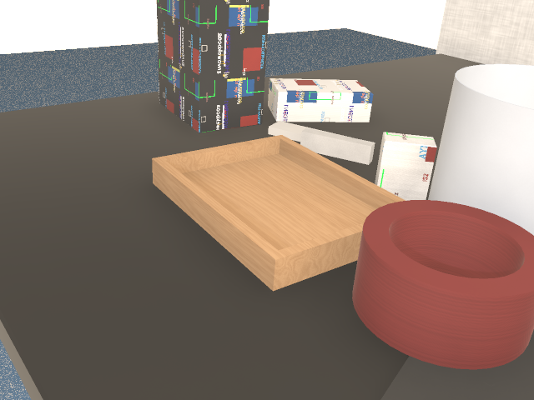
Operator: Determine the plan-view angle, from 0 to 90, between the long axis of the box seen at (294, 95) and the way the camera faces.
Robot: 79°
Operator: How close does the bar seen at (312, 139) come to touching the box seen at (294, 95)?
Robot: 3 inches
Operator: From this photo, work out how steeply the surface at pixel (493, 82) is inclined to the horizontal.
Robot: 90°
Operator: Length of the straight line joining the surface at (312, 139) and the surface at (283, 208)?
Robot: 6 inches
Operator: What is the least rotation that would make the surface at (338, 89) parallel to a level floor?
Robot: 1°
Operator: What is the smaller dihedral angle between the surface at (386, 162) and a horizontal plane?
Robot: 90°
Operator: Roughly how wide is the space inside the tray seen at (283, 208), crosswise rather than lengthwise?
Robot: 5 inches
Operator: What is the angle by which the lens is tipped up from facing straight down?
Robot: 63°
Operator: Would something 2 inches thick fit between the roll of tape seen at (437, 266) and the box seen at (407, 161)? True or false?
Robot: true
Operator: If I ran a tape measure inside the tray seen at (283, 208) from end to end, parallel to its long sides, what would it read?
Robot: 7 inches
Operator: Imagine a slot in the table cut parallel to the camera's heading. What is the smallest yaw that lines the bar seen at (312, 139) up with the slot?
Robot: 66°
